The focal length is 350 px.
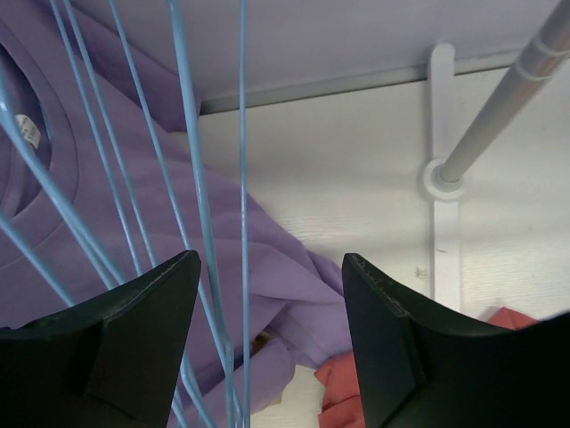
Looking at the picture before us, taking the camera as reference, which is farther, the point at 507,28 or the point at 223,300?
the point at 507,28

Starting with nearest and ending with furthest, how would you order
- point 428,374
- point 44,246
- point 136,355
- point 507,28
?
point 428,374
point 136,355
point 44,246
point 507,28

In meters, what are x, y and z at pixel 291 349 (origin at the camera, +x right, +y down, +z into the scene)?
(0.013, 0.158, 0.422)

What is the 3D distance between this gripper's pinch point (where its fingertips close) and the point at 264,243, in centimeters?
22.2

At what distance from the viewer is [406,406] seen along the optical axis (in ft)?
0.252

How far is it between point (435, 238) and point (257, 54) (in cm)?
32.4

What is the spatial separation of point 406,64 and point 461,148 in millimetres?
228

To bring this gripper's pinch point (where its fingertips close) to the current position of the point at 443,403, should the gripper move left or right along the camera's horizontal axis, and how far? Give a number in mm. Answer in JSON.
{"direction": "right", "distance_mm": 36}

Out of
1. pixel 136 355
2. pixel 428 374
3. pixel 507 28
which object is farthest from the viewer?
pixel 507 28

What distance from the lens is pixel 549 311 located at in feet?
1.304

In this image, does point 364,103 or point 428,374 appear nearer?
point 428,374

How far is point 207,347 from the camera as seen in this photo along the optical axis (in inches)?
10.84

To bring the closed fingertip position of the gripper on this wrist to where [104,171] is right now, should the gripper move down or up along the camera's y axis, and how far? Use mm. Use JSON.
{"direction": "up", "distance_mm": 51}

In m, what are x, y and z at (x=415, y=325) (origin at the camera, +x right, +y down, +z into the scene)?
(0.028, 0.022, 0.072)

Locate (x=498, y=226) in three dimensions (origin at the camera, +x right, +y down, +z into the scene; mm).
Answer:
(267, 8, 424)

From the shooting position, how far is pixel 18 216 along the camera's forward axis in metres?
0.182

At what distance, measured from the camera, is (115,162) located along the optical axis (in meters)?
0.270

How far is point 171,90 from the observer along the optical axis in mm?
472

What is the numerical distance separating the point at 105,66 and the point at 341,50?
29.0 cm

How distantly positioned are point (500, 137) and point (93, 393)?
513mm

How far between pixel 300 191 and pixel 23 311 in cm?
35.4

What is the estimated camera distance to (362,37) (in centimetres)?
43.8

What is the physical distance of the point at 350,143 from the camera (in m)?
0.474

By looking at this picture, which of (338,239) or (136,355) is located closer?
(136,355)

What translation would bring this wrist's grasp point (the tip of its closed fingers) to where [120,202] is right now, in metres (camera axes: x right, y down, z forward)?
(-0.106, -0.028, 0.092)

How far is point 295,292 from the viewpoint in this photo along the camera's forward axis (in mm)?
372

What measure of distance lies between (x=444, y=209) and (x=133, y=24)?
1.378 ft
